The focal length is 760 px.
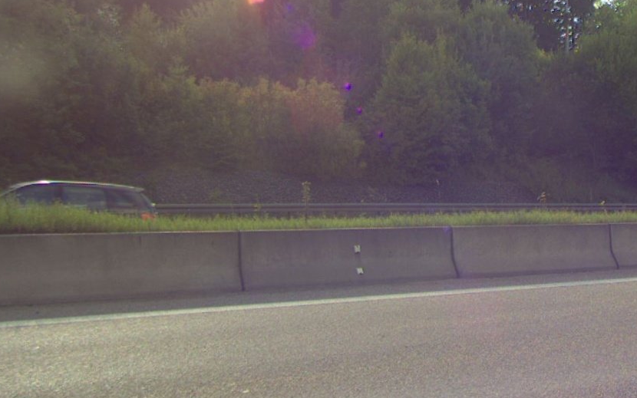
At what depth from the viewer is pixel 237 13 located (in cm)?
5671

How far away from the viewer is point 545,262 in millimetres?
12630

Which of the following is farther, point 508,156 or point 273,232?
point 508,156

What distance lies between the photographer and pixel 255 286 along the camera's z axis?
10.3 metres

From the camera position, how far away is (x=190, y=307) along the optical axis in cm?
885

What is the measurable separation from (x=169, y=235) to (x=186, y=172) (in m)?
24.7

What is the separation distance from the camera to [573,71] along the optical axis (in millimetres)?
43242

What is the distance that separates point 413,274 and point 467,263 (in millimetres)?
1074

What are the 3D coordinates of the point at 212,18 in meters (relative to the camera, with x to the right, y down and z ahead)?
(-7.25, -12.18, 54.10)

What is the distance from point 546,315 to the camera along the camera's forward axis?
8.12 meters

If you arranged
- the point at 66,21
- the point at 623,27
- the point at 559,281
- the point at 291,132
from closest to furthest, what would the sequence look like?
the point at 559,281 → the point at 66,21 → the point at 291,132 → the point at 623,27

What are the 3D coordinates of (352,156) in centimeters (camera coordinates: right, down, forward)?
(175, -201, 3752)

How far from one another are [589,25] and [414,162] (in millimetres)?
17622

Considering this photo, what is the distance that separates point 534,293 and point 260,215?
4.68m

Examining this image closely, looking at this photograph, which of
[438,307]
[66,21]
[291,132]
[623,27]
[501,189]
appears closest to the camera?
[438,307]

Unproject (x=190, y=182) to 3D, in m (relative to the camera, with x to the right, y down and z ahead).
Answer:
(-5.51, -0.70, 34.21)

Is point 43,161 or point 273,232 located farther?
point 43,161

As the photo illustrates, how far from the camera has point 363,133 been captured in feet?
131

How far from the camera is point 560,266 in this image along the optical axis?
41.7 feet

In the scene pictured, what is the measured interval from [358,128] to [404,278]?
1173 inches

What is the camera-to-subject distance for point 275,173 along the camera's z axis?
36.4 m

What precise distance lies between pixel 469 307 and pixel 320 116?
28.8 metres

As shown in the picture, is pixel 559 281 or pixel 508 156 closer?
pixel 559 281
